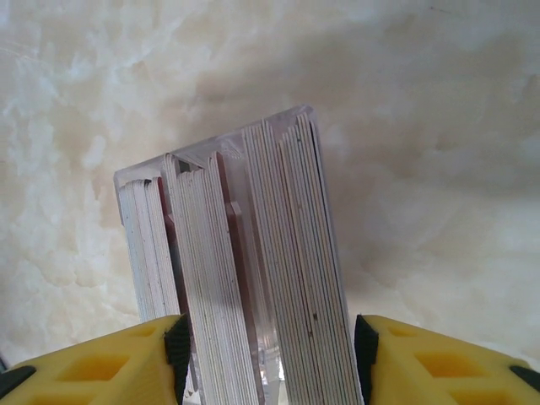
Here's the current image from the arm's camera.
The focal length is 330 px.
- To aim straight at the upright credit cards at <286, 237>, how far up or down in the gripper's frame should the gripper travel?
- up 0.024 m
- How far left or right of the fingertips is the upright credit cards at <286, 237>?
- right 0.004 m
- How far ahead of the fingertips, in the direction they point, is the upright credit cards at <286, 237>?
- ~0.012 m
